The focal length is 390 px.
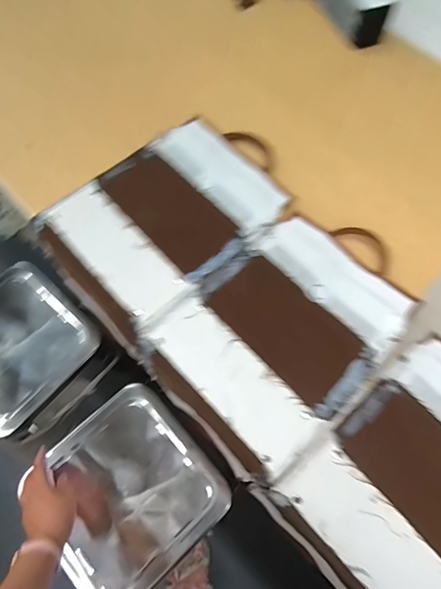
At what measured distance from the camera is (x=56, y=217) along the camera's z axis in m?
0.59

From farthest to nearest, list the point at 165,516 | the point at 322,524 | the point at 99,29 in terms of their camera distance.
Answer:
the point at 99,29, the point at 165,516, the point at 322,524

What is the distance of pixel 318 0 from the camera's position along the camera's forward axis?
0.82m

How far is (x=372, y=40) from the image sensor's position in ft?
2.51

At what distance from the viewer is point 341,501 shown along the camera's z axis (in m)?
0.47

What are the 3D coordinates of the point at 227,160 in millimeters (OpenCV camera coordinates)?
(12, -215, 627)

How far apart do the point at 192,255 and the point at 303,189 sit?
0.24 meters

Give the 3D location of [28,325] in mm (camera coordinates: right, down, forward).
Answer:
(-406, 66, 826)

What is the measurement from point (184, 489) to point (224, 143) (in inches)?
23.53

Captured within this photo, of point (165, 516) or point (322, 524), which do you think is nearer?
point (322, 524)

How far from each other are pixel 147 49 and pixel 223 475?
1.21 metres

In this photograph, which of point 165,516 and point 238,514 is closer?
point 165,516

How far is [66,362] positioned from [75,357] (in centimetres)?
2.1

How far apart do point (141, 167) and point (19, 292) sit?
48.3cm

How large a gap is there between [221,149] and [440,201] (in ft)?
1.32

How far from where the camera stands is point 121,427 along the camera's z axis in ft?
2.38

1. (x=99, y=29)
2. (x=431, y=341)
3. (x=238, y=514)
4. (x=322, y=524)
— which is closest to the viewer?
(x=322, y=524)

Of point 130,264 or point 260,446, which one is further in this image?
point 130,264

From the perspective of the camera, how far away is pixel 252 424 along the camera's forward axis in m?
0.50

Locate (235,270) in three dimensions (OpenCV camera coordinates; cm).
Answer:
(2.3, -3.5, 58.2)

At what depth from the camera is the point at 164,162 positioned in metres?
0.63

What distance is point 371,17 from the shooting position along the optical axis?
0.74 metres

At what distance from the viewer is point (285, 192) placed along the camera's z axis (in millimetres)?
654
